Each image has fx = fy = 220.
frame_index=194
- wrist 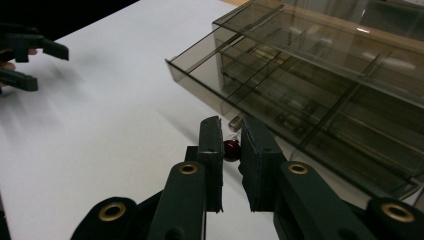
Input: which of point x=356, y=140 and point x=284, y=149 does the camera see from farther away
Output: point x=356, y=140
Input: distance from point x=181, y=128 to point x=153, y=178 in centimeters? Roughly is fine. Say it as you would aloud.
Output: seven centimetres
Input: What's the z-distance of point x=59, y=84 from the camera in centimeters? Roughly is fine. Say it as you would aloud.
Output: thirty-eight centimetres
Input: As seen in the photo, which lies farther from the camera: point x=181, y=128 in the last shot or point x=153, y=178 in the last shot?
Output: point x=181, y=128 in the last shot
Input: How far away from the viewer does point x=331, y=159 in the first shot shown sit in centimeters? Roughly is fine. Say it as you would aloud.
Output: twenty-three centimetres
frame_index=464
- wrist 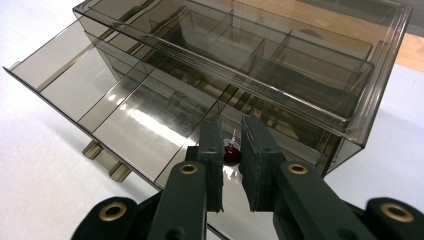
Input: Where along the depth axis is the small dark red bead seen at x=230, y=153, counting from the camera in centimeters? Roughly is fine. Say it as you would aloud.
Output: nine centimetres
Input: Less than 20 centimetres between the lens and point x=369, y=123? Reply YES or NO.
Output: YES
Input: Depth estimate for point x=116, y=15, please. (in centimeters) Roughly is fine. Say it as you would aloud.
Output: nineteen centimetres
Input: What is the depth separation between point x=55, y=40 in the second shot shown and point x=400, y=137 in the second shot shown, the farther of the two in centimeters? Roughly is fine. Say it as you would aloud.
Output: four centimetres
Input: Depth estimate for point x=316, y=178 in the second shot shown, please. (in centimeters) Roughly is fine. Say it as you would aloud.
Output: six centimetres
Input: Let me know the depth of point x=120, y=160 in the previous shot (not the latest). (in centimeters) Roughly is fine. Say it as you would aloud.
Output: twenty-seven centimetres
